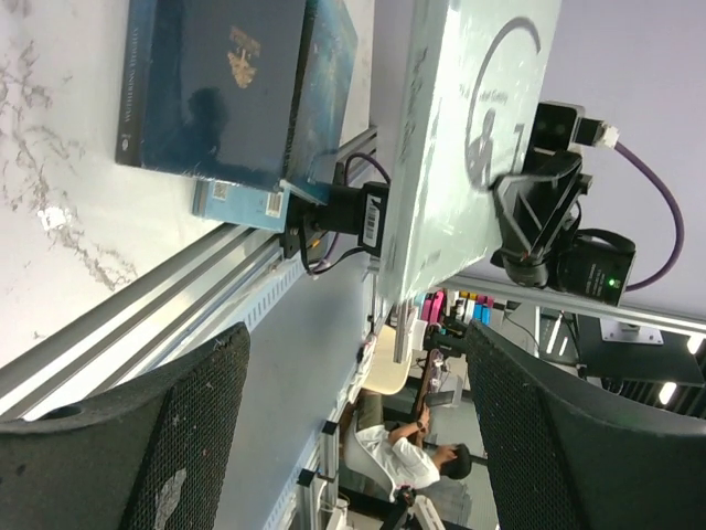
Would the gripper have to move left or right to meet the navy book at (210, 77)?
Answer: left
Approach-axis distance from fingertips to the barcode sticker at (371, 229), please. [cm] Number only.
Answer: 29.2
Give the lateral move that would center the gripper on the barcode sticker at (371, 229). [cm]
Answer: right by 1.6
